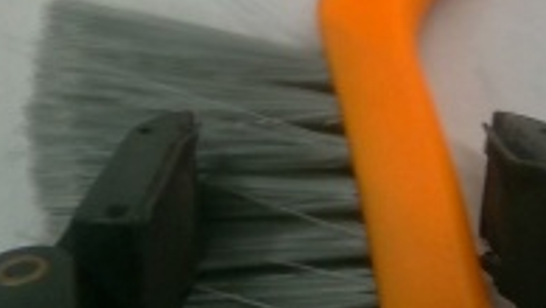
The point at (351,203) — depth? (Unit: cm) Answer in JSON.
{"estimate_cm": 10.0}
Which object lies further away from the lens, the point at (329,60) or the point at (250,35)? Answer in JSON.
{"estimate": "point at (250,35)"}
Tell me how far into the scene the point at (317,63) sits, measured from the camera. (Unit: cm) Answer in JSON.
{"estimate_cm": 11.4}
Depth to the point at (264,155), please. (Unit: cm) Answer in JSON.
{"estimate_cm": 10.5}
